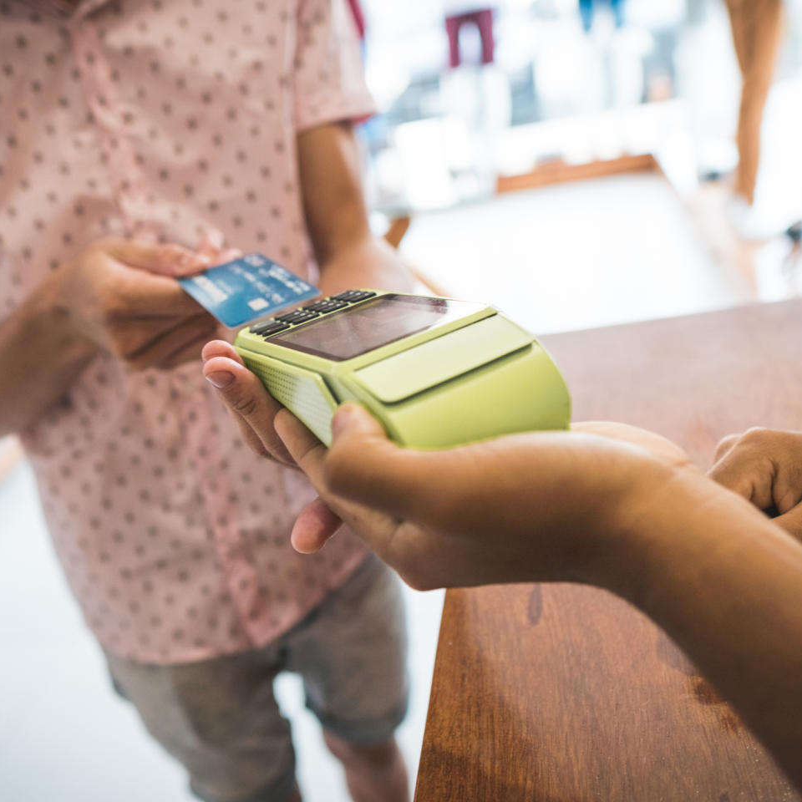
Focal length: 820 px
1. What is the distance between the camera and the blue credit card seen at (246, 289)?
Approx. 452 mm
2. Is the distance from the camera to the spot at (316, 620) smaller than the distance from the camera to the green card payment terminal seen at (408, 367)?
No
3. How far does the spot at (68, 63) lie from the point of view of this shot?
Approx. 508 mm
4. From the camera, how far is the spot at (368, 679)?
Approx. 671 mm
